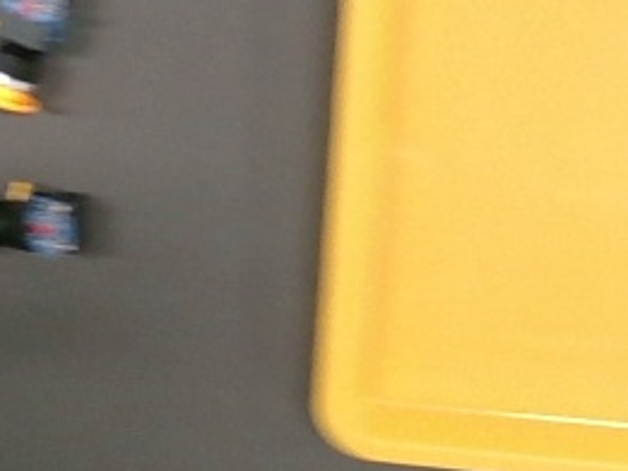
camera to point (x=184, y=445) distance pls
60.8 cm.
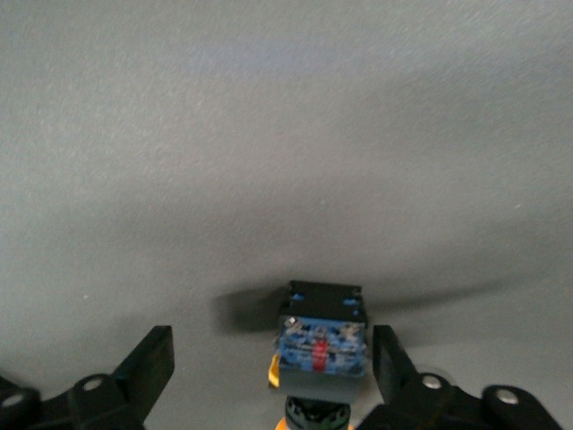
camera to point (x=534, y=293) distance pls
14.6 cm.
